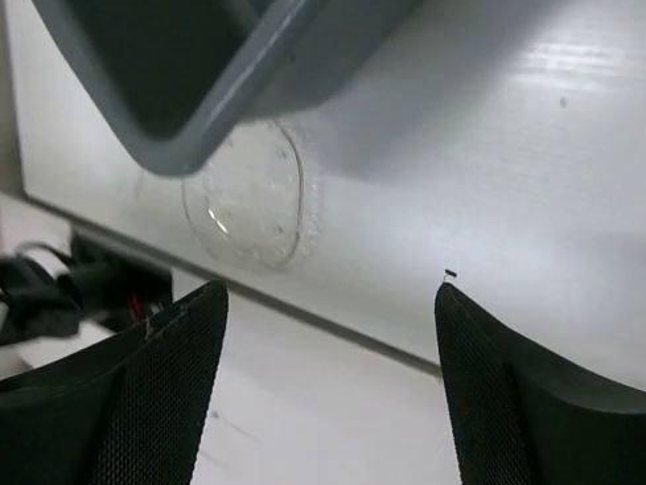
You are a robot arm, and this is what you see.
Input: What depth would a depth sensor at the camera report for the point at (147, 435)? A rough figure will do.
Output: 4 in
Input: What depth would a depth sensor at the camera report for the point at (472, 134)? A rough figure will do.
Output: 13 in
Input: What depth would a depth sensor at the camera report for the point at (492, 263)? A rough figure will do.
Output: 13 in
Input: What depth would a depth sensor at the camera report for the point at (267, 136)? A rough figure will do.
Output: 17 in
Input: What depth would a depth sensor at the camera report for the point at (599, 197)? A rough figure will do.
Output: 11 in
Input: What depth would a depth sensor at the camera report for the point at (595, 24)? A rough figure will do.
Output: 11 in
